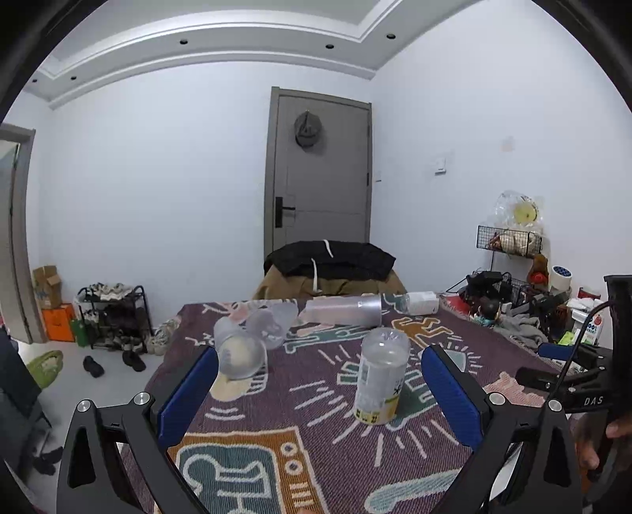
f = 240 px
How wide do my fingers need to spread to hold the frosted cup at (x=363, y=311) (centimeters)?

I'd estimate 6.8 cm.

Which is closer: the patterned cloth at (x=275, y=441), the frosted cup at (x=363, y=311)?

The patterned cloth.

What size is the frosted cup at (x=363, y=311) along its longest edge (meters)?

0.190 m or so.

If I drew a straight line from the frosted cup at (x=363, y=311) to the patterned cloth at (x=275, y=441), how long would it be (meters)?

My estimate is 0.373 m.

